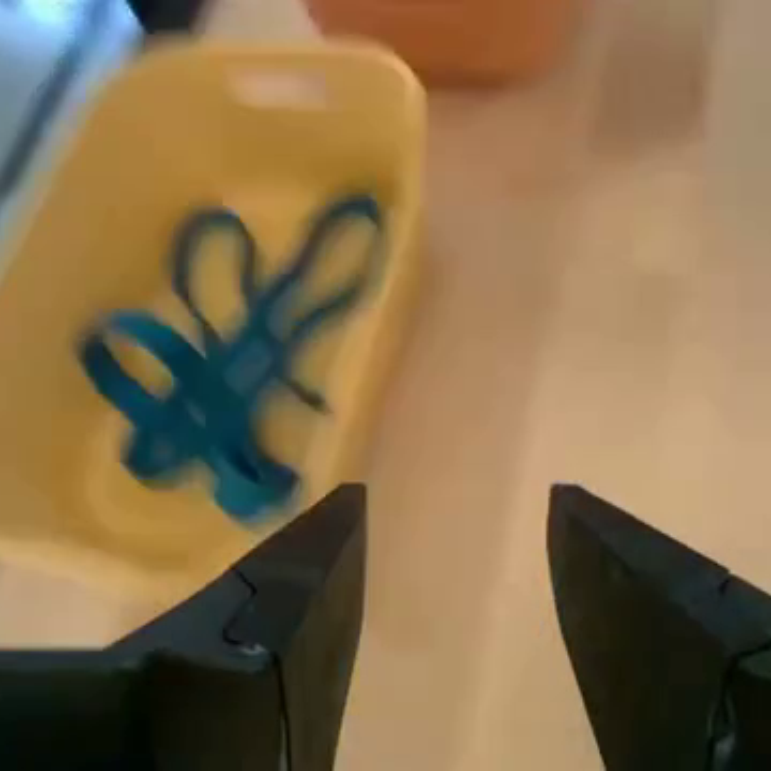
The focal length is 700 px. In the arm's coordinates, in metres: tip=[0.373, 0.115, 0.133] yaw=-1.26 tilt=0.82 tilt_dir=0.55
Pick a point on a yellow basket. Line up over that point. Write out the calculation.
Yellow basket: pixel (253, 129)
Where the gripper would land: (538, 623)
Gap right in the picture ≈ -0.103 m
Gap up in the picture ≈ 0.206 m
Picture right, in the arm's axes = (cos(yaw), sin(yaw)) = (cos(-1.26), sin(-1.26)) = (0.306, -0.952)
Picture up, in the arm's axes = (-sin(yaw), cos(yaw)) = (0.952, 0.306)
Move = gap right * picture right + gap up * picture up = -0.103 * (0.306, -0.952) + 0.206 * (0.952, 0.306) = (0.165, 0.161) m
Goal = tip + move = (0.373, 0.115) + (0.165, 0.161) = (0.538, 0.276) m
Length of the move = sqrt(0.165^2 + 0.161^2) = 0.231 m
Lined up already (within 0.02 m)? 0.231 >= 0.02, so no
